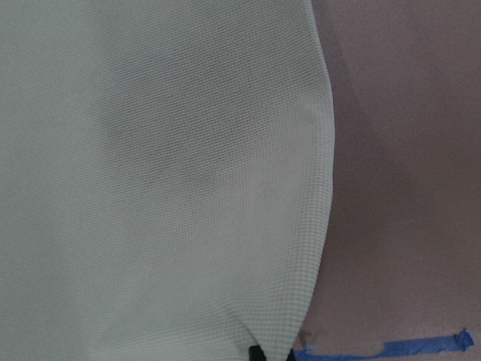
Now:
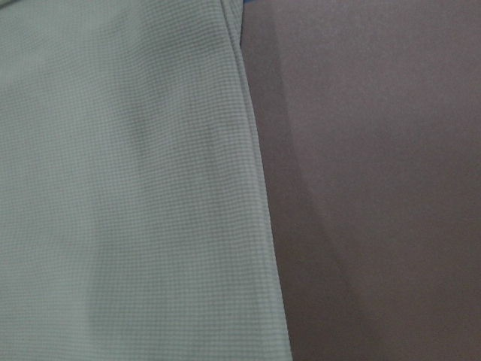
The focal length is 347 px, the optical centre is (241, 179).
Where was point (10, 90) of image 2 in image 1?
out of view
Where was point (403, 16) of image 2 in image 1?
out of view
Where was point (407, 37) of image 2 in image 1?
out of view
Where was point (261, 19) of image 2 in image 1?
out of view
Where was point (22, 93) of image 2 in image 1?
out of view
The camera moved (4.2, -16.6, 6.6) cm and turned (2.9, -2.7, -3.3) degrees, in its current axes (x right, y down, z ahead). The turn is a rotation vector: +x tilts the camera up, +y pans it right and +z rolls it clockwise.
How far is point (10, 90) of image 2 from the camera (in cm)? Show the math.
In image 1: out of view, so can't triangulate
Depth by eye ~ 20.9 cm
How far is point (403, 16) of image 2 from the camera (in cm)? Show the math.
In image 1: out of view, so can't triangulate
Depth by eye ~ 16.4 cm
